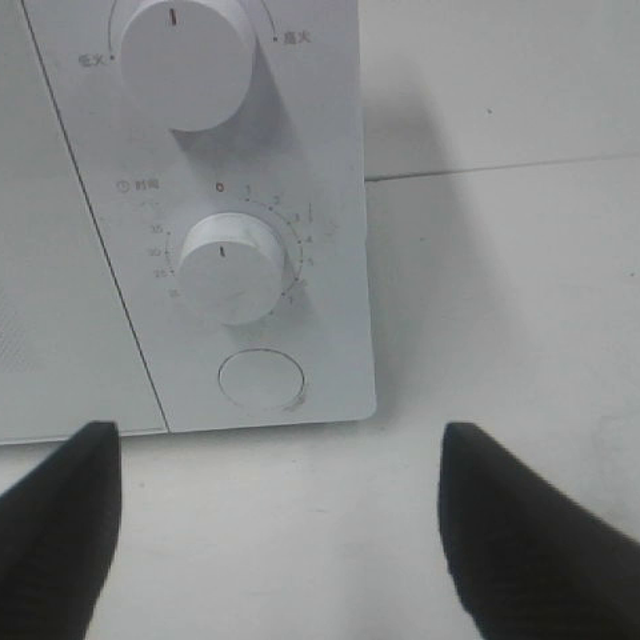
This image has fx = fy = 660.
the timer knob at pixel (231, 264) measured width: 1.4 in
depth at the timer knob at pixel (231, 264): 8.6 in
